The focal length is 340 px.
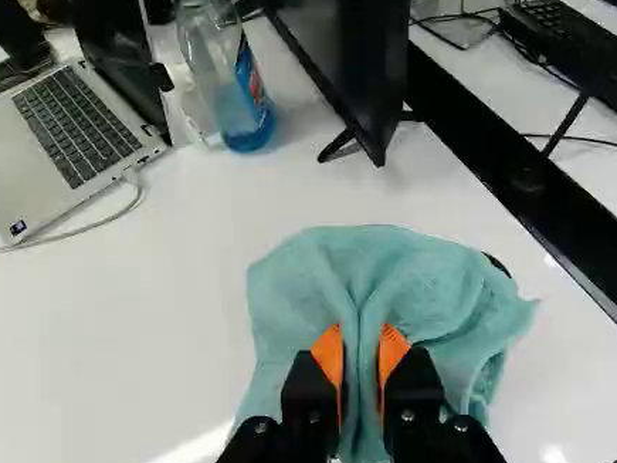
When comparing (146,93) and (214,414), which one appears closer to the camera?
(214,414)

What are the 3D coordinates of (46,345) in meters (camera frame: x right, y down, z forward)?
(-0.262, 0.117, 0.365)

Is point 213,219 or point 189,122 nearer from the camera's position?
point 213,219

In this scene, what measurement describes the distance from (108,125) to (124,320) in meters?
0.301

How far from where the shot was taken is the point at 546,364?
0.262 m

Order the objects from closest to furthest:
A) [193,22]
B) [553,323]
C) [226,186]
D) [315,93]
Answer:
[553,323] → [193,22] → [226,186] → [315,93]

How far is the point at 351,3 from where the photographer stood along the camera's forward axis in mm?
295

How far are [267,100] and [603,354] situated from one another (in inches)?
18.75

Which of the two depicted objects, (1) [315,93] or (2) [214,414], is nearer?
(2) [214,414]

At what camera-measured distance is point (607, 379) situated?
0.244 m

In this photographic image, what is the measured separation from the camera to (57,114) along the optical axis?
22.58 inches

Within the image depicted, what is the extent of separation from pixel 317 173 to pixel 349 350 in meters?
0.318

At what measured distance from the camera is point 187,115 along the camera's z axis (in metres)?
0.454

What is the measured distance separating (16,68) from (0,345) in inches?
20.59

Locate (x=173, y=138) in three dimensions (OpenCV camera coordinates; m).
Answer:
(-0.174, -0.119, 0.500)

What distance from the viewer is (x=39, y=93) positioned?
0.615 metres

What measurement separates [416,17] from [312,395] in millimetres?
643

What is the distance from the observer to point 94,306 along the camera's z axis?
0.386 m

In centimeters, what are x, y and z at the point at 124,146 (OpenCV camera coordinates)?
(-24.0, -10.8, 50.7)

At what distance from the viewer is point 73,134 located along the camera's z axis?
54.1 cm

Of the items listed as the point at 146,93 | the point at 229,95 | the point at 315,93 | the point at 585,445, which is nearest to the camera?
the point at 585,445

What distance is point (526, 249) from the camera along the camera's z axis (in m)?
0.330

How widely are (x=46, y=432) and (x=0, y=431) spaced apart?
4.6cm
